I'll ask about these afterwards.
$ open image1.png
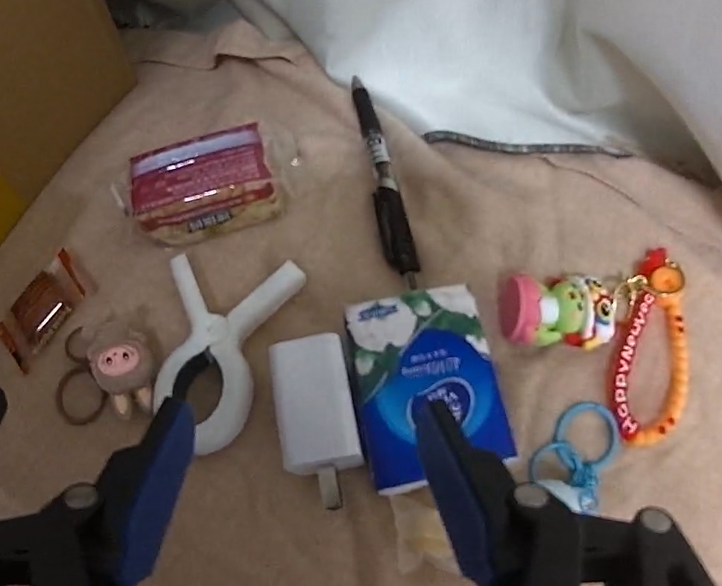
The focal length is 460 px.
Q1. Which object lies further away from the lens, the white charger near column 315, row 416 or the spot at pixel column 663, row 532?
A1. The white charger near column 315, row 416.

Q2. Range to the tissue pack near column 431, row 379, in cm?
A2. 15.7 centimetres.

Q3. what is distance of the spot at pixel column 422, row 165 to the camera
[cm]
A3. 23.0 centimetres.

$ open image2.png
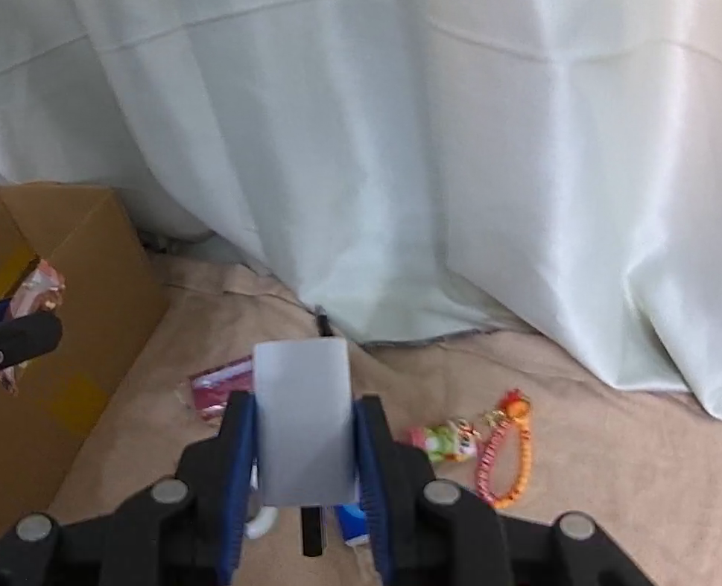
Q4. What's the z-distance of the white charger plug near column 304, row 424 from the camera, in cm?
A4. 10.8 centimetres.

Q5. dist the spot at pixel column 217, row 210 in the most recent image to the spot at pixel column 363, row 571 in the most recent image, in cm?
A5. 30.9 centimetres.

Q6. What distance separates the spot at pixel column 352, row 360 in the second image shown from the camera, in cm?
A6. 39.8 centimetres.

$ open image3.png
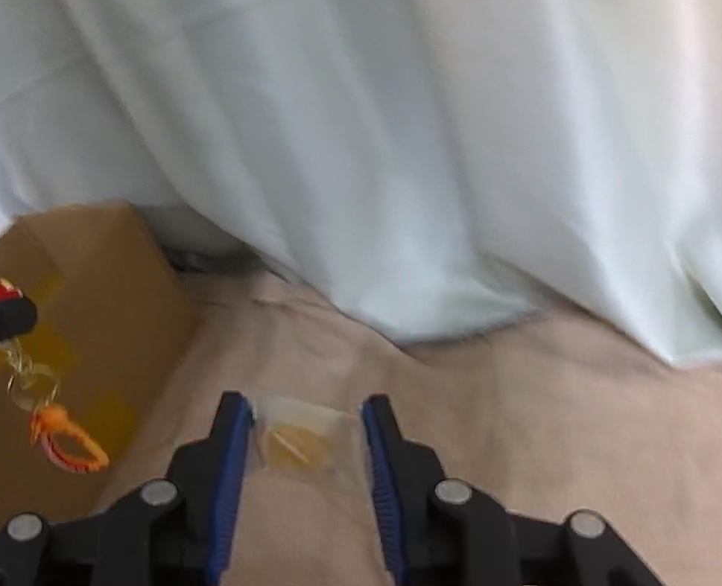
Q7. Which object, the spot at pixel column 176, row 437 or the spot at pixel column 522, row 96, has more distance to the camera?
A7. The spot at pixel column 176, row 437.

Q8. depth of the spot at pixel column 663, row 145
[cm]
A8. 22.1 centimetres.

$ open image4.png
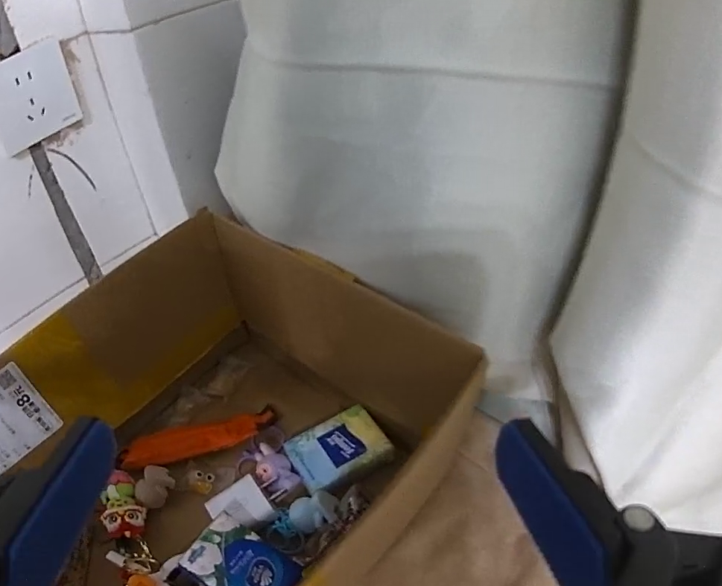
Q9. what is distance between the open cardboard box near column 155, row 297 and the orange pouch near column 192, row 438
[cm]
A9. 11.4 centimetres.

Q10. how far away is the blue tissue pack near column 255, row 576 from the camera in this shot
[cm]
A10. 24.2 centimetres.

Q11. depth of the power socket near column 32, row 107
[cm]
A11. 29.6 centimetres.

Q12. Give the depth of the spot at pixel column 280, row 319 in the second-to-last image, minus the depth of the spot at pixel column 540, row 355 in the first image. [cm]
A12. 25.4 centimetres.

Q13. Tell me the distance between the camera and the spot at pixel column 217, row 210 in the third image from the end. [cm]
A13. 37.3 centimetres.

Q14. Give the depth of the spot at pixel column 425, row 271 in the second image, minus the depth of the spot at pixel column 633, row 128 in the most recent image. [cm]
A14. 29.2 centimetres.

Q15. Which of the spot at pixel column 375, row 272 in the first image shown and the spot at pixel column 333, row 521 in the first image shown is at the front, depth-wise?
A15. The spot at pixel column 333, row 521 in the first image shown.

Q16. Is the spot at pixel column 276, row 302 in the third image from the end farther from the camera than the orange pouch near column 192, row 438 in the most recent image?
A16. Yes.

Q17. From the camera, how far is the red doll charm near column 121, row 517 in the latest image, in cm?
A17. 28.0 centimetres.

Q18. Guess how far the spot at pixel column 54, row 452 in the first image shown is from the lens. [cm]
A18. 16.7 centimetres.

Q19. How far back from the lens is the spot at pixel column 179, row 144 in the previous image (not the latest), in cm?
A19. 32.5 centimetres.

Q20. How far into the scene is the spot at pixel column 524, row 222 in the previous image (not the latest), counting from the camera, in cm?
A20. 26.7 centimetres.

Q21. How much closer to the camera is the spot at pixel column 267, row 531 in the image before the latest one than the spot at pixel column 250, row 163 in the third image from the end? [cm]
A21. 5.1 centimetres.

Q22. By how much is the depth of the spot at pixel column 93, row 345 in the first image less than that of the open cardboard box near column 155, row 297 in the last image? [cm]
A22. 14.4 centimetres.

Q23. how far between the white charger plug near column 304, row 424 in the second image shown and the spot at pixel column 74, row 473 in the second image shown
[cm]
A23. 35.9 centimetres.

